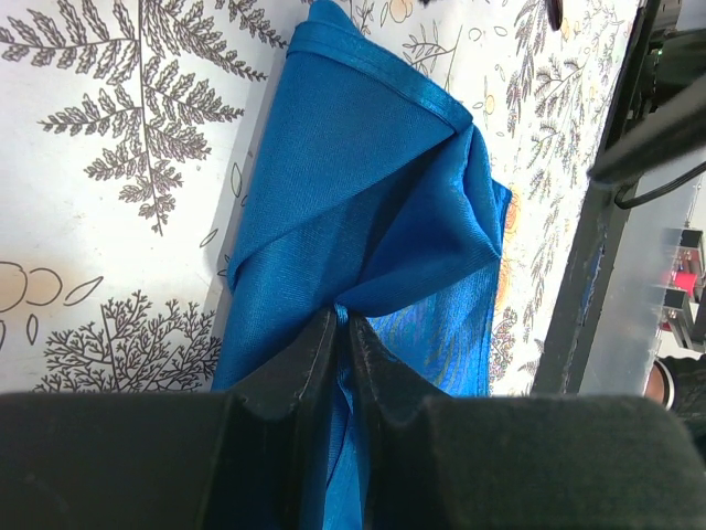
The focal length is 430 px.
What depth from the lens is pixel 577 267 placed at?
0.348 meters

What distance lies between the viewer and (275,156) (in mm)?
116

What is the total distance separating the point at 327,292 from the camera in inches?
5.64

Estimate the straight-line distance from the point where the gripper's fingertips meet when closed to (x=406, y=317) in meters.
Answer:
0.042

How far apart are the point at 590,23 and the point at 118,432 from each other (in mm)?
358

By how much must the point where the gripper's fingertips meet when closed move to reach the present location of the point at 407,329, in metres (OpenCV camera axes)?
(0.028, 0.008, 0.035)

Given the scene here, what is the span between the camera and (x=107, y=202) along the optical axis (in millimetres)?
100

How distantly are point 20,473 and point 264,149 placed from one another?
0.100 m

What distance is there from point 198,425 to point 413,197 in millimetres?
115

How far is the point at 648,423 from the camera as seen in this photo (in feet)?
0.104

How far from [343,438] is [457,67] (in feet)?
0.522

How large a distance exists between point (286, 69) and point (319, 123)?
0.058ft

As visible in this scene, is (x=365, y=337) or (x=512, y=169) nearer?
(x=365, y=337)

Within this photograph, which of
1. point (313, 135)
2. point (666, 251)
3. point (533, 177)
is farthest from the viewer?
point (666, 251)

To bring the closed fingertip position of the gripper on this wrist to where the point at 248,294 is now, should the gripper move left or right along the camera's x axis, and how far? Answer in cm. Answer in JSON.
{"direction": "left", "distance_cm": 2.5}

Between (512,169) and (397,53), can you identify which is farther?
(512,169)

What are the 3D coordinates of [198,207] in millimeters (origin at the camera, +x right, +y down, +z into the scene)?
(-39, -16, 115)

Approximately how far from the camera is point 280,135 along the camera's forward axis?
11.7 centimetres

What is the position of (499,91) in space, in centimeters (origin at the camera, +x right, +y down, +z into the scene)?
(7.8, -8.9, 21.5)

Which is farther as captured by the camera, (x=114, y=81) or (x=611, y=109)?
(x=611, y=109)

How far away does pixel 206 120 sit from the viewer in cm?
11.3

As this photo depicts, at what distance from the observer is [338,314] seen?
0.451 ft

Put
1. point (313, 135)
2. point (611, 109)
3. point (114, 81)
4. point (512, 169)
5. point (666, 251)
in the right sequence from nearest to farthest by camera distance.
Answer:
1. point (114, 81)
2. point (313, 135)
3. point (512, 169)
4. point (611, 109)
5. point (666, 251)

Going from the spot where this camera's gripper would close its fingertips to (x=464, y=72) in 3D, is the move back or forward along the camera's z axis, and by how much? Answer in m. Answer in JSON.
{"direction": "forward", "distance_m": 0.042}

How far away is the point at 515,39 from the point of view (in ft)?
0.715

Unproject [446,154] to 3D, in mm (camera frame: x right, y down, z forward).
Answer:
(33, -37, 139)
